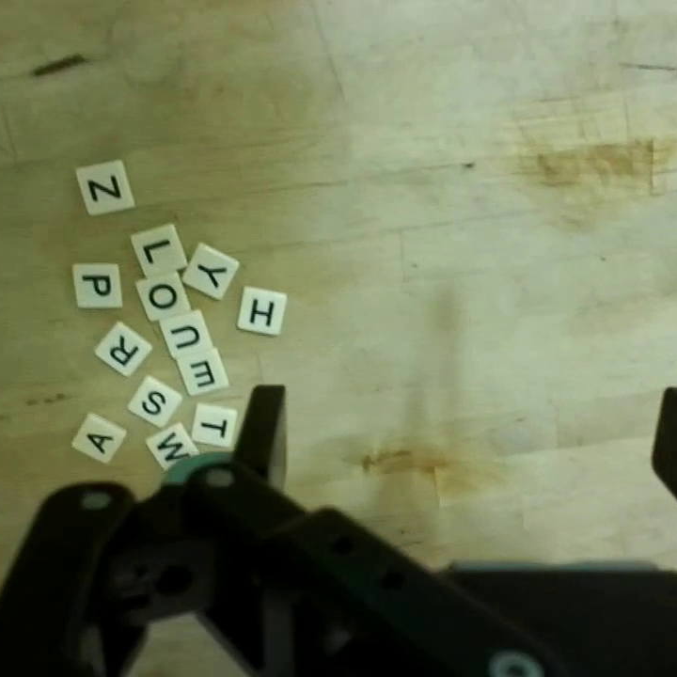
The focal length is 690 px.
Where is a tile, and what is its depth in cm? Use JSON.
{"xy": [105, 191], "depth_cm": 27.7}
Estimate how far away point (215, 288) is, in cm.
29.3
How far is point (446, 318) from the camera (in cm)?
30.8
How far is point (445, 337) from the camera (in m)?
0.310
